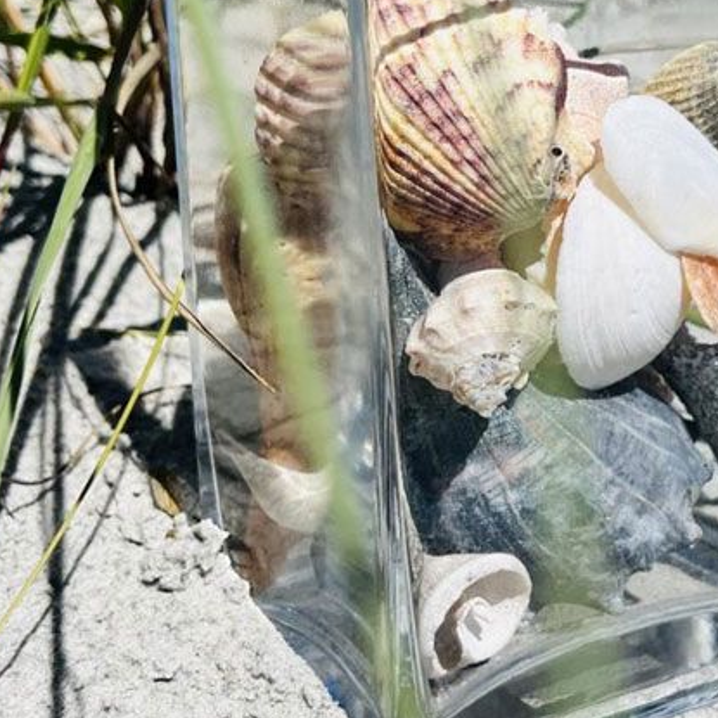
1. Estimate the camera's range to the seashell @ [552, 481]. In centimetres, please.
37.6
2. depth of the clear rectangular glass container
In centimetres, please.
37.7
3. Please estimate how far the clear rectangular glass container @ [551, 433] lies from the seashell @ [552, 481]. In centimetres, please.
0.8
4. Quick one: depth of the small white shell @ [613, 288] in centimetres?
37.3
